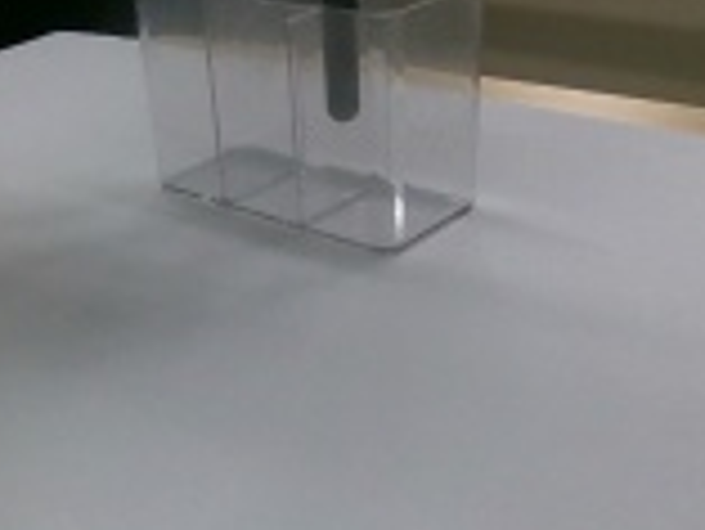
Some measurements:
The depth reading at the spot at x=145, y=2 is three hundred eighty-six millimetres.
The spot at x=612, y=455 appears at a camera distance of two hundred fifty millimetres.
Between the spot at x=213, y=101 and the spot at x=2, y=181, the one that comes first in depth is the spot at x=213, y=101.
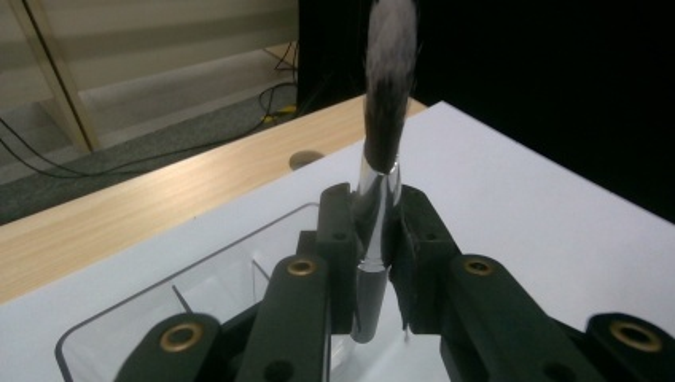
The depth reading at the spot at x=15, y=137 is one thousand three hundred three millimetres.
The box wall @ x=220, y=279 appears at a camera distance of one hundred seventy-one millimetres.
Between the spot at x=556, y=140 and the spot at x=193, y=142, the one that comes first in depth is the spot at x=556, y=140.
